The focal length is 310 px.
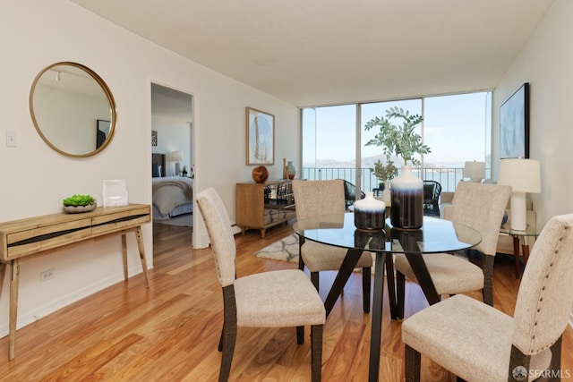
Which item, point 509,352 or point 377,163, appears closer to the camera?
point 509,352

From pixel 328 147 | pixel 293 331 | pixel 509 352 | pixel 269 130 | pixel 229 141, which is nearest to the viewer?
pixel 509 352

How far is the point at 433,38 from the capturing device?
3096 mm

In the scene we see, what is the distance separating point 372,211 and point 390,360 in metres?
0.82

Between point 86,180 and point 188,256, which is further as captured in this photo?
point 188,256

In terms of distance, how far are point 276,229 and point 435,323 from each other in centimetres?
398

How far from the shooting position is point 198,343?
191 cm

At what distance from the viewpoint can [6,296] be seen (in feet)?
6.80

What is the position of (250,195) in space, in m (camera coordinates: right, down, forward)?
(-0.53, 0.07, 4.60)

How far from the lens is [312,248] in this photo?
231 cm

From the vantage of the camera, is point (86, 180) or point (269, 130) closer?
point (86, 180)

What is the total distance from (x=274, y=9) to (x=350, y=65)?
1.68 meters

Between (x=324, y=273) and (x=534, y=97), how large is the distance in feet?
8.54

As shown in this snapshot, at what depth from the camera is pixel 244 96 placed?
4844 mm

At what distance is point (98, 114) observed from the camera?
2686 mm

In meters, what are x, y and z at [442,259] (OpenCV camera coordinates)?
(1.00, 0.44, 2.01)

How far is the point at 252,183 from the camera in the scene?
464 cm

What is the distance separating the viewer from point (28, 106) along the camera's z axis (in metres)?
2.18

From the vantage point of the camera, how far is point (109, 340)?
6.33 ft

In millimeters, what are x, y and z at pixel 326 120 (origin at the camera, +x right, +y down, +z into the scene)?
(846, -1502, 6652)

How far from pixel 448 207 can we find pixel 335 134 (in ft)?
11.9

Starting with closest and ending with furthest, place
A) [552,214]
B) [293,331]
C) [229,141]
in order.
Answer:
[293,331] → [552,214] → [229,141]

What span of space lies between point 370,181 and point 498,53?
11.4 feet
